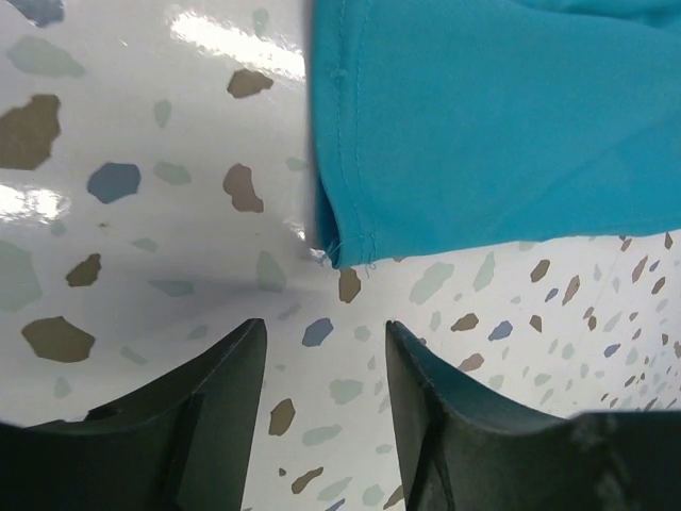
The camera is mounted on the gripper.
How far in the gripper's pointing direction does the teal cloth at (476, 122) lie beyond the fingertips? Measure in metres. 0.082 metres
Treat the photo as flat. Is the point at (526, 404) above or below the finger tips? below
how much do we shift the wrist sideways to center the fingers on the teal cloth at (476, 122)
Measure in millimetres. right 64 millimetres
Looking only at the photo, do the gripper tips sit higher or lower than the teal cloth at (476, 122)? lower
